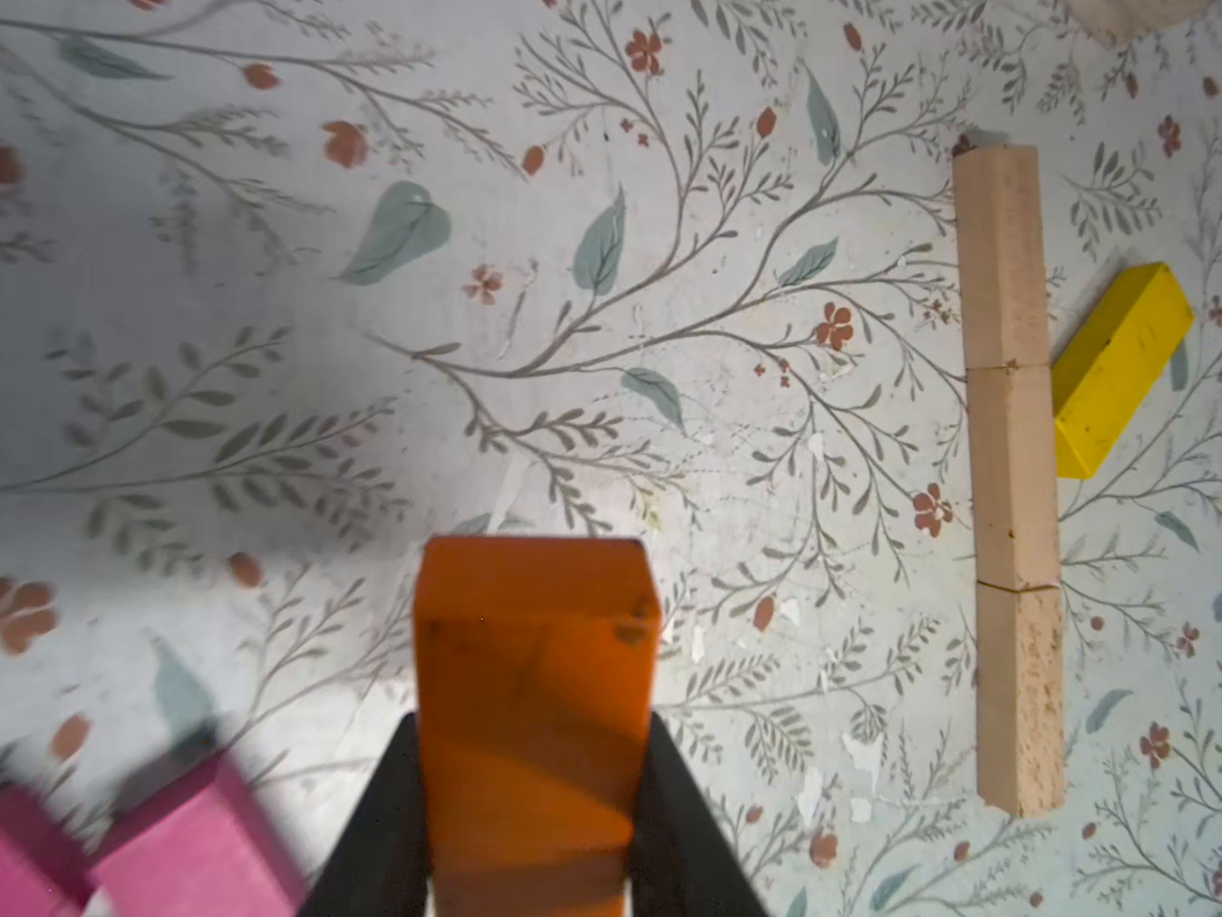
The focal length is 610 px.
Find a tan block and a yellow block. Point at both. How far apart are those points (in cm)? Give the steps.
Tan block: pixel (1023, 778), depth: about 21.5 cm
Yellow block: pixel (1120, 351), depth: about 23.4 cm
Gap across the image: about 15.2 cm
Depth gap = 23.4 - 21.5 = 1.9 cm
Total distance = sqrt(gap across the image^2 + depth gap^2) = sqrt(15.2^2 + 1.9^2) = 15.3 cm
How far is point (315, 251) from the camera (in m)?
0.156
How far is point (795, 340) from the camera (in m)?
0.203
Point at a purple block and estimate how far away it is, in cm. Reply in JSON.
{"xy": [195, 873], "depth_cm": 13.3}
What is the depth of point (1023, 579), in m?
0.216
